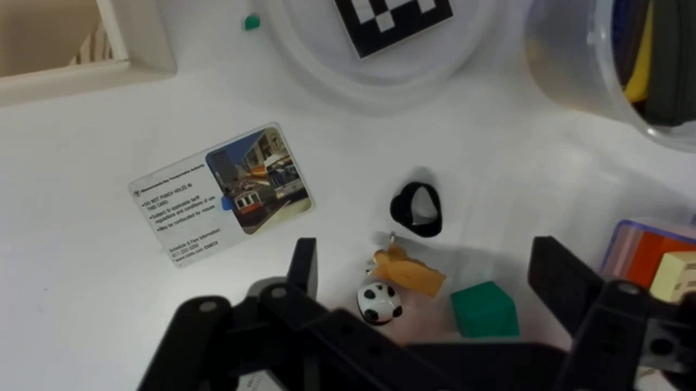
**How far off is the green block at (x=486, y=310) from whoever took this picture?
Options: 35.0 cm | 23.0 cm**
23.0 cm

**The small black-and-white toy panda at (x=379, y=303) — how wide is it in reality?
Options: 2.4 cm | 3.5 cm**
2.4 cm

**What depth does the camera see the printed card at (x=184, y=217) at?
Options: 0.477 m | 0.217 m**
0.217 m

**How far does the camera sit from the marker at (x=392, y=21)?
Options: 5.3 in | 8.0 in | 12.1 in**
8.0 in

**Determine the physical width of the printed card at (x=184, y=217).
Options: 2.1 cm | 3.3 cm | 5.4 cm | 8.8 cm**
5.4 cm

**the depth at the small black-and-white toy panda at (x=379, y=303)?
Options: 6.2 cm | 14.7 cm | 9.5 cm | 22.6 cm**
22.6 cm

